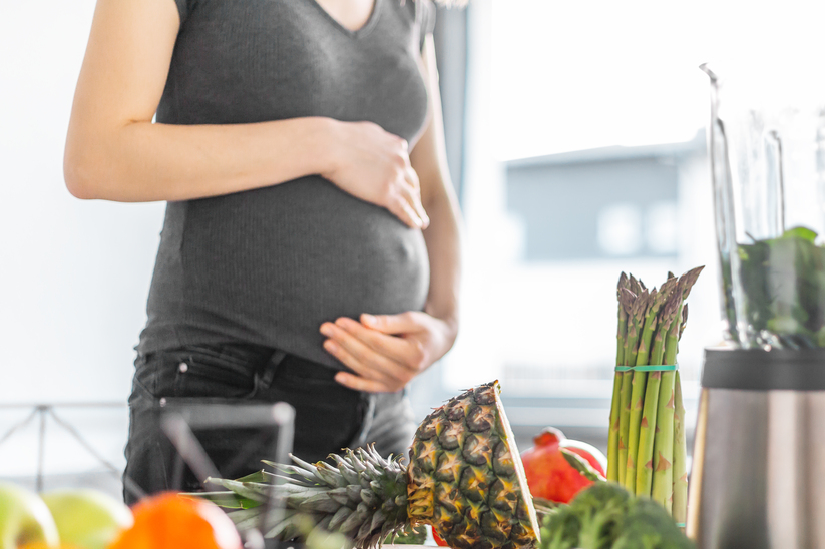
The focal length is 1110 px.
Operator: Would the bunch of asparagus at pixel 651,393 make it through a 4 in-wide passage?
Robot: Yes.
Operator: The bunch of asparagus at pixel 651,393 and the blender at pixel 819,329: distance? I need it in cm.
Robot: About 23.8 cm apart.
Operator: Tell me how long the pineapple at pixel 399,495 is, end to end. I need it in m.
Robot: It's 0.277 m long.
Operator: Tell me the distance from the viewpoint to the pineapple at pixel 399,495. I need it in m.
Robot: Maybe 0.987 m.
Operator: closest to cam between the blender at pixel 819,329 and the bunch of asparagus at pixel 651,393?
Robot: The blender is the nearer one.
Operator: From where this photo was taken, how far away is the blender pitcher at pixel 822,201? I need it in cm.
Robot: 82.4 cm.
